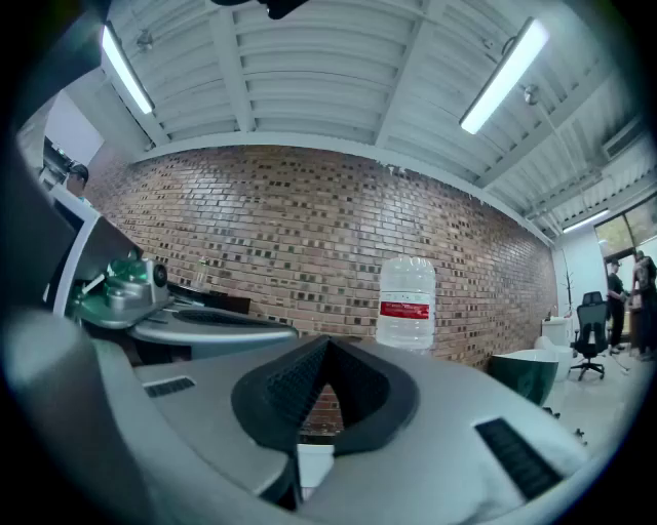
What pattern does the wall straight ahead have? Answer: It has a brick pattern with scattered darker bricks among lighter brown ones.
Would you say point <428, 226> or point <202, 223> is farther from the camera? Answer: point <428, 226>
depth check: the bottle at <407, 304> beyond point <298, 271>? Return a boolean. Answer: false
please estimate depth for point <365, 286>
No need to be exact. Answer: 1004 millimetres
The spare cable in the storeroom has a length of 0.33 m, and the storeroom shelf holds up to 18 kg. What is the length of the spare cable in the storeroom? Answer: 0.33 m
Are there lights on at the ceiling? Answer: Yes, they're lit.
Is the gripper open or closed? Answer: The gripper's dark jaws look partly open, with a gap between them and their tips close together.
